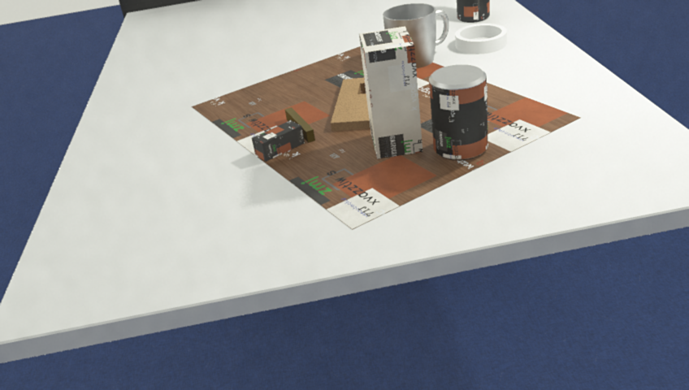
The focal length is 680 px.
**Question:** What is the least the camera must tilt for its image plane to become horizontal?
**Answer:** 58°.

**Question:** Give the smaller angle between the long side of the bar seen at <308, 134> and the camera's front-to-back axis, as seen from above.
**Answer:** 19°.

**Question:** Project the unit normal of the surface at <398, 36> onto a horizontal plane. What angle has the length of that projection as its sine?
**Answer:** 0°.

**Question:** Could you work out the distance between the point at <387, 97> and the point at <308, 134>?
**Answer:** 16.0 centimeters.

